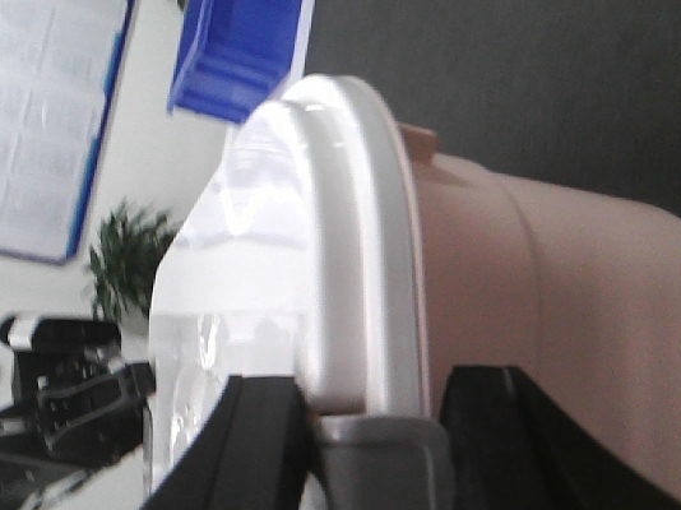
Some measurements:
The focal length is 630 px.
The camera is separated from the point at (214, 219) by 19.5 centimetres.
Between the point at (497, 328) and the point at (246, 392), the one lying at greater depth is the point at (497, 328).
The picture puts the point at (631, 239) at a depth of 16.9 centimetres.
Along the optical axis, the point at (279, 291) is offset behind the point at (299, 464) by 5.2 centimetres.
